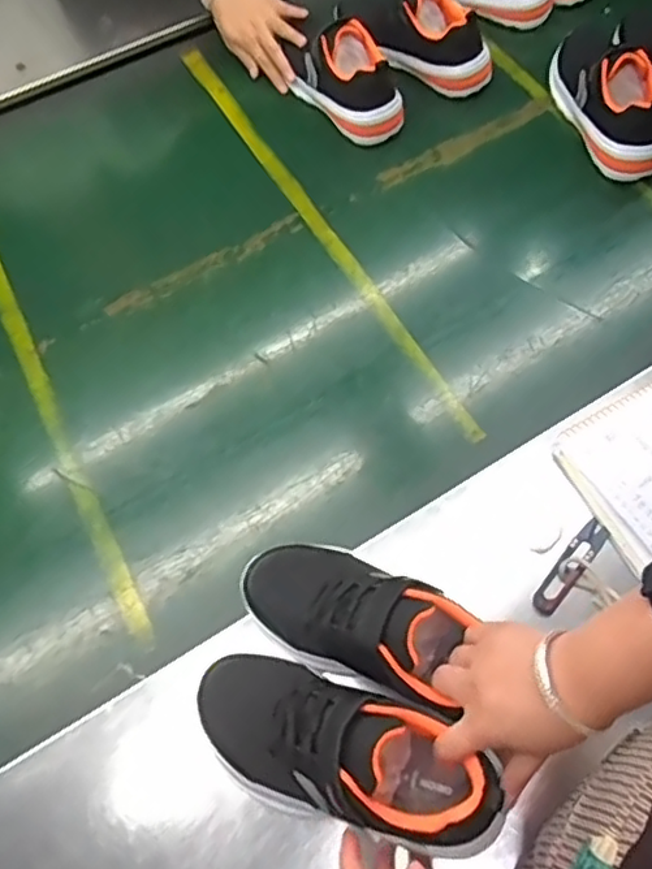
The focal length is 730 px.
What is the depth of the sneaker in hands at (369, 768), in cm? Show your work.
Edge pixels: (197, 699), (505, 816)
Actual size: about 23.1 cm
Size in pixels = sqrt((505 - 197)^2 + (816 - 699)^2) = 329 px
Distance from the camera = focal length * actual size / size in pixels = 730 * 23.1 / 329 = 51.3 cm
